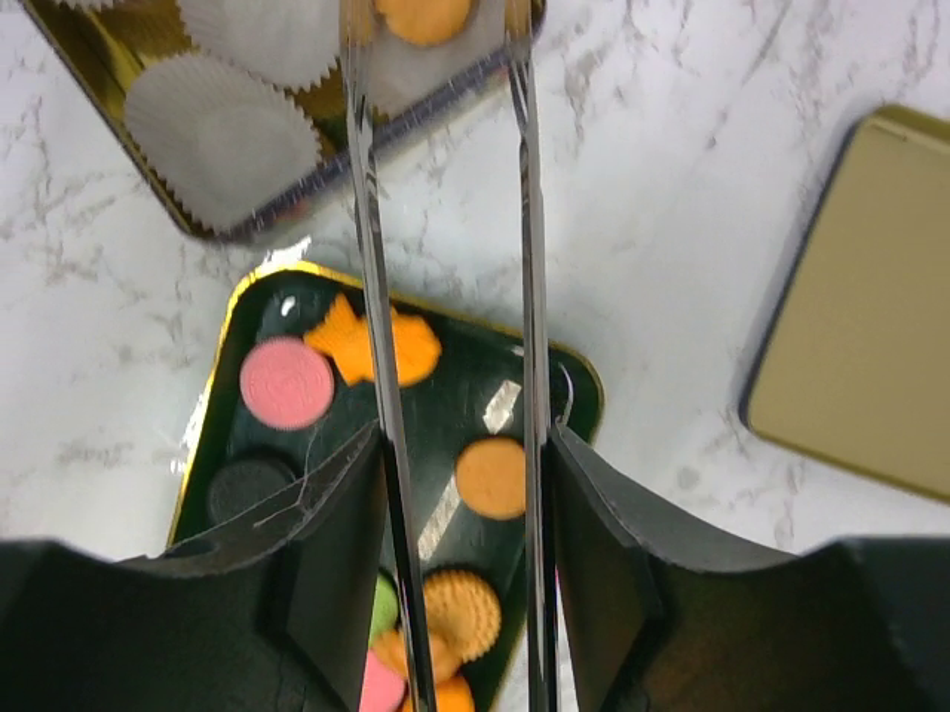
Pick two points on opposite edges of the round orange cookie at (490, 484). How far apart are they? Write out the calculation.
Actual size ≈ 4.1 cm
Opposite edges: (490, 438), (490, 516)
Apparent size = 516 − 438 = 78 px
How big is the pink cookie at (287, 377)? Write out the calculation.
Actual size ≈ 4.5 cm
Opposite edges: (287, 337), (287, 429)
Apparent size = 429 − 337 = 92 px
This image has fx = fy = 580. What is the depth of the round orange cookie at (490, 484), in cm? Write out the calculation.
Distance from the camera = focal length × actual size ÷ apparent size = 580 × 4.1 ÷ 78 = 30.5 cm
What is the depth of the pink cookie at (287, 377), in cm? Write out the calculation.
Distance from the camera = focal length × actual size ÷ apparent size = 580 × 4.5 ÷ 92 = 28.4 cm
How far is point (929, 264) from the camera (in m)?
0.300
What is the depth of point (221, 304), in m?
0.284
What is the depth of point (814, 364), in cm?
30.4
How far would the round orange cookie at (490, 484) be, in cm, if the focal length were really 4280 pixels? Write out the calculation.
Distance from the camera = focal length × actual size ÷ apparent size = 4280 × 4.1 ÷ 78 = 225.0 cm
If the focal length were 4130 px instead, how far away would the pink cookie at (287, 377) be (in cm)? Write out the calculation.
Distance from the camera = focal length × actual size ÷ apparent size = 4130 × 4.5 ÷ 92 = 202.0 cm
